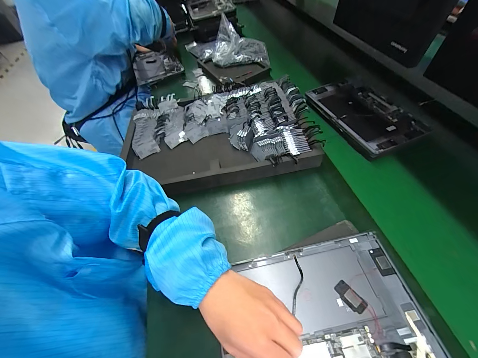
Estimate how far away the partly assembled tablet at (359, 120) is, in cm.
50.4
